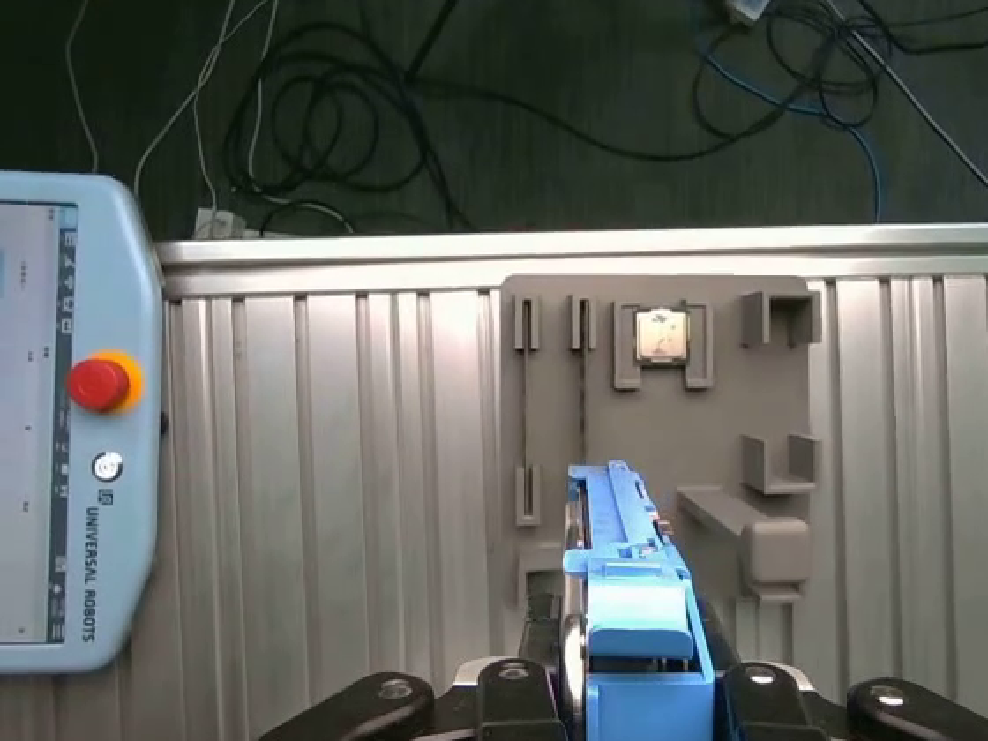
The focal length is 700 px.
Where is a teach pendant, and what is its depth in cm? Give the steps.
Position in the image: (73, 434)
Edges: (82, 175), (82, 671)
Apparent size = 671 - 175 = 496 px
Actual size ≈ 29.6 cm
Distance = focal length · actual size / apparent size = 700 · 29.6 / 496 = 41.8 cm
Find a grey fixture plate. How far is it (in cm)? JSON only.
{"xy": [777, 452], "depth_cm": 46.7}
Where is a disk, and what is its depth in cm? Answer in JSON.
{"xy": [621, 579], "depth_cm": 12.0}
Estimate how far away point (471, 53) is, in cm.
127.2
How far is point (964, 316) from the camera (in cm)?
49.1
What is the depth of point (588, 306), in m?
0.441
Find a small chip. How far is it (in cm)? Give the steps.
Position in the image: (664, 334)
Edges: (662, 309), (662, 364)
Apparent size = 364 - 309 = 55 px
Actual size ≈ 3.5 cm
Distance = focal length · actual size / apparent size = 700 · 3.5 / 55 = 44.5 cm
